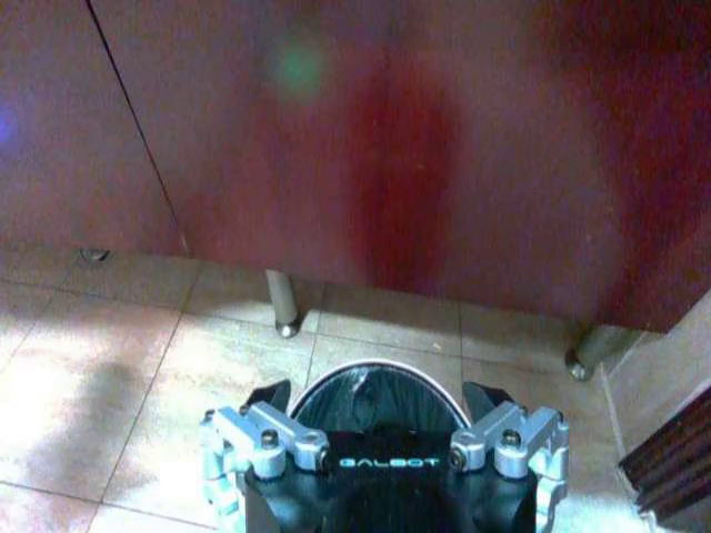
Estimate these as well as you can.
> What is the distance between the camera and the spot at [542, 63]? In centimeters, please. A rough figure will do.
33 centimeters.
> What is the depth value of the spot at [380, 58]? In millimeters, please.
351 millimeters.
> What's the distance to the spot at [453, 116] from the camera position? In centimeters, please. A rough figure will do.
38 centimeters.
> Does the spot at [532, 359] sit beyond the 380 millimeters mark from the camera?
Yep.
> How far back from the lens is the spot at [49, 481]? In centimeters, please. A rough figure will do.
64 centimeters.
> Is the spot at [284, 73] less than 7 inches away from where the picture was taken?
Nope.
